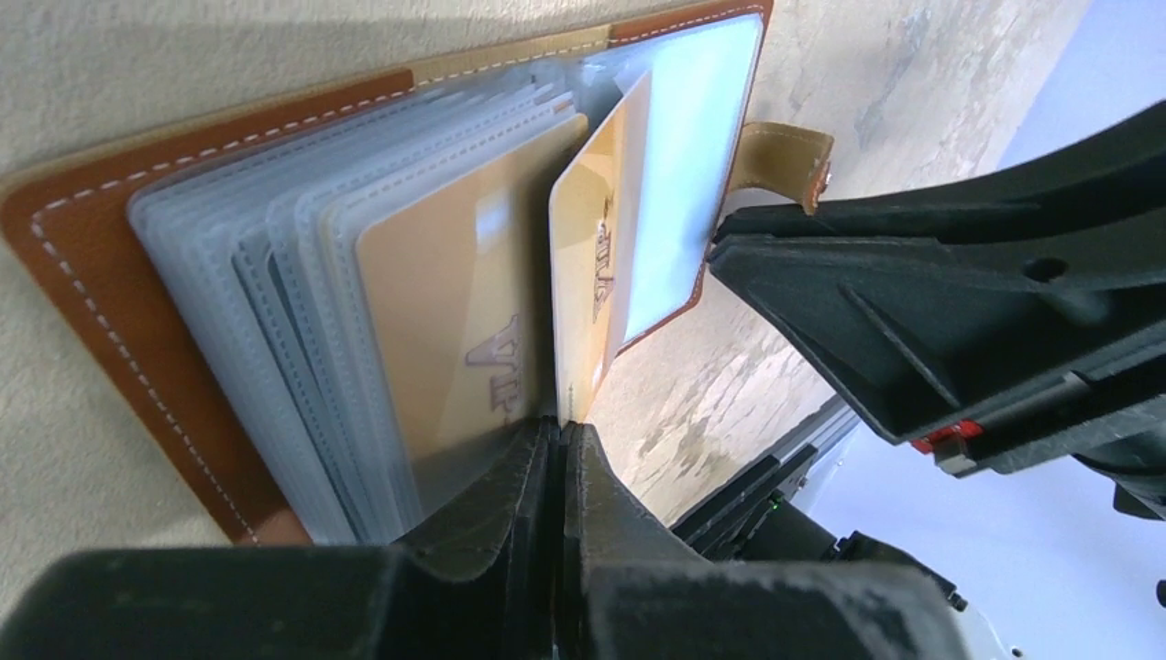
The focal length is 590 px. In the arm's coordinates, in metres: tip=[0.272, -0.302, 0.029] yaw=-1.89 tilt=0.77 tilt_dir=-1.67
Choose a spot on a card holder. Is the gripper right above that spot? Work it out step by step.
Card holder: pixel (70, 237)
Spot straight below the gripper: (498, 380)
Offset right in the picture ≈ -0.066 m
Offset up in the picture ≈ 0.076 m
Picture right, in the arm's axes = (cos(yaw), sin(yaw)) = (cos(-1.89), sin(-1.89)) = (-0.314, -0.949)
Picture up, in the arm's axes = (-sin(yaw), cos(yaw)) = (0.949, -0.314)
Move = offset right × picture right + offset up × picture up = -0.066 × (-0.314, -0.949) + 0.076 × (0.949, -0.314) = (0.093, 0.039) m
New position = tip + move = (0.272, -0.302) + (0.093, 0.039) = (0.365, -0.263) m
Distance to move = √(0.093² + 0.039²) = 0.101 m
Lined up (within 0.02 m)? 0.101 ≥ 0.02, so no
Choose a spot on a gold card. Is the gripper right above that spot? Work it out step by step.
Gold card: pixel (597, 186)
Spot straight below the gripper: (498, 380)
Offset right in the picture ≈ 0.015 m
Offset up in the picture ≈ 0.060 m
Picture right, in the arm's axes = (cos(yaw), sin(yaw)) = (cos(-1.89), sin(-1.89)) = (-0.314, -0.949)
Picture up, in the arm's axes = (-sin(yaw), cos(yaw)) = (0.949, -0.314)
Move = offset right × picture right + offset up × picture up = 0.015 × (-0.314, -0.949) + 0.060 × (0.949, -0.314) = (0.052, -0.033) m
New position = tip + move = (0.272, -0.302) + (0.052, -0.033) = (0.324, -0.335) m
Distance to move = √(0.052² + (-0.033)²) = 0.062 m
Lined up (within 0.02 m)? 0.062 ≥ 0.02, so no
